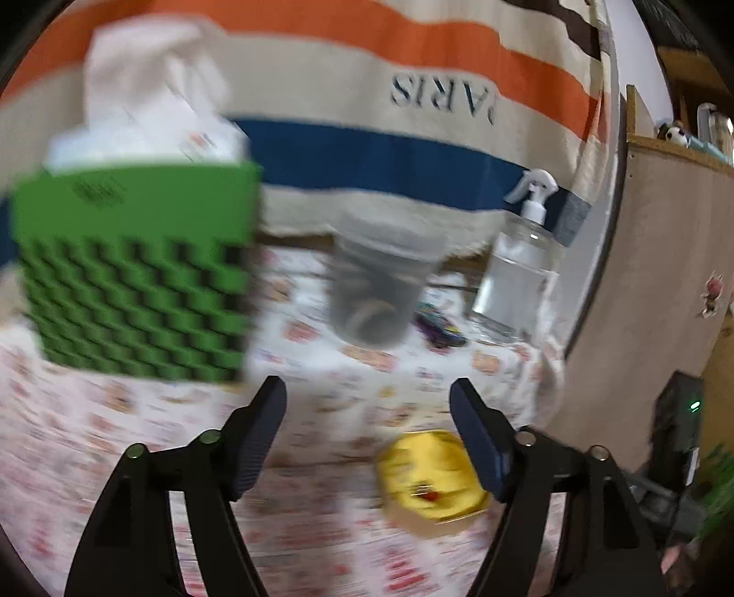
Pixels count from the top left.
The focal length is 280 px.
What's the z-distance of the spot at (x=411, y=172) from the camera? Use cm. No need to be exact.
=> approx. 25 cm
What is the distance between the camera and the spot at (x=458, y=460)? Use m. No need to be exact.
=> approx. 0.27 m
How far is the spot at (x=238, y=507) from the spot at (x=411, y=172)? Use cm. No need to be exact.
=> approx. 36 cm
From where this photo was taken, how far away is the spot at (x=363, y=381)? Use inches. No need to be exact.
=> approx. 9 in
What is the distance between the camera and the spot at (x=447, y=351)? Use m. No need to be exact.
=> approx. 0.27 m
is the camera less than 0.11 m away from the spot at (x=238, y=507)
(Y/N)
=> N
